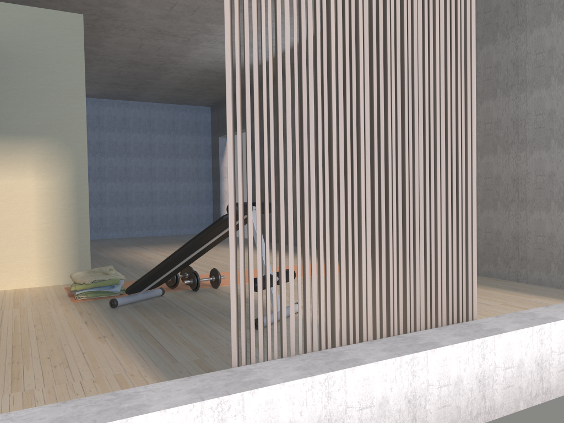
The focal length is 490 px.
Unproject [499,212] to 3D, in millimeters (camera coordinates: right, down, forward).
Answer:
(1951, 12, 4374)

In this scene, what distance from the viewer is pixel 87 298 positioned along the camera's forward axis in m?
3.84

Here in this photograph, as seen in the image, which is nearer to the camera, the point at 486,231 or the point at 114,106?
the point at 486,231

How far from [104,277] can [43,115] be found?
167cm

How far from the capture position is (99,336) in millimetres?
2784

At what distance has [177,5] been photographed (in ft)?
16.5

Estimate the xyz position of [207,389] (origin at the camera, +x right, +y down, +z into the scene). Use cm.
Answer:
(-20, 48, 133)

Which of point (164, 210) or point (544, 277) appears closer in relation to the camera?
point (544, 277)

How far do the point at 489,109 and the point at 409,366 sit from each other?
3510 mm

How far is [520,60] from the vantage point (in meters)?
4.15

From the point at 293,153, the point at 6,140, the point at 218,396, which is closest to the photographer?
the point at 218,396

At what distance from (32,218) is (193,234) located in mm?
6112

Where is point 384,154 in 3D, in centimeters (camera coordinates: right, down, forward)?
(37, -21, 178)

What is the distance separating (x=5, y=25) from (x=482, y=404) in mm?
4637

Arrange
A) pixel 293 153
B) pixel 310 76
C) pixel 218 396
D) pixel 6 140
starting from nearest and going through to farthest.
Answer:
1. pixel 218 396
2. pixel 310 76
3. pixel 6 140
4. pixel 293 153

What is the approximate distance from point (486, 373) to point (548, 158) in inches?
110

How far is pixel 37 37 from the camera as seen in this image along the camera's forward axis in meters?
4.39

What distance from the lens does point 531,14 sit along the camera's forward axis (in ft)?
13.3

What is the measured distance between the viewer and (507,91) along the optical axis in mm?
4268

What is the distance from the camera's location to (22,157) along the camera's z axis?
4.35 meters

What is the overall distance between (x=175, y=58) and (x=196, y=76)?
1.03m

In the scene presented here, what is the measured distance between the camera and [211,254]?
6748 millimetres
